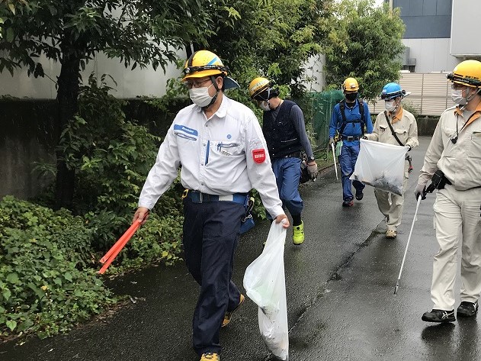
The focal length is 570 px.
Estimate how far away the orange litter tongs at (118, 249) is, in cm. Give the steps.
Edge pixels: (138, 220), (98, 272)
Physical size ≈ 42.0 cm
Size in pixels = √((138 - 98)² + (272 - 220)²) = 66 px
Distance = focal length × physical size / size in pixels = 570 × 42.0 / 66 = 362.7 cm
